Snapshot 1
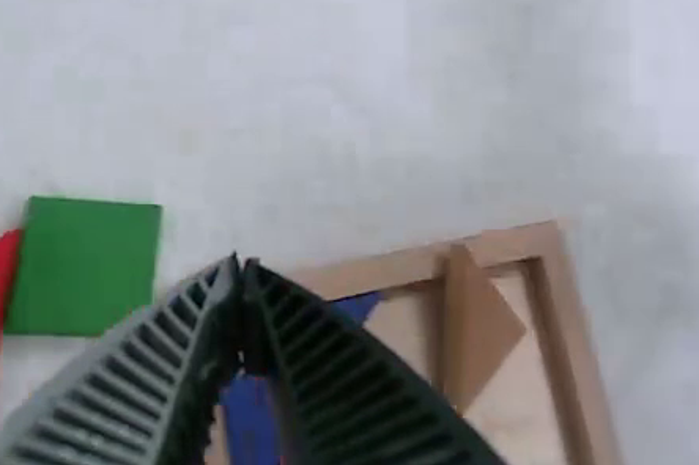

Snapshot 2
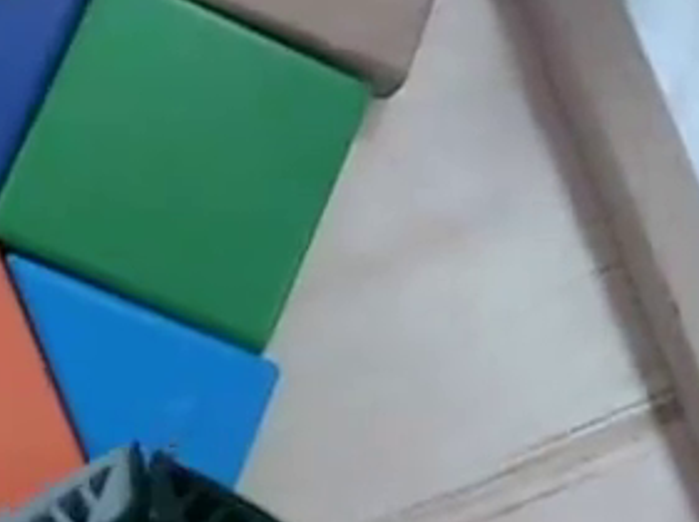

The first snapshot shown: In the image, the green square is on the left.
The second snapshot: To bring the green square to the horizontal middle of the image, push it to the right.
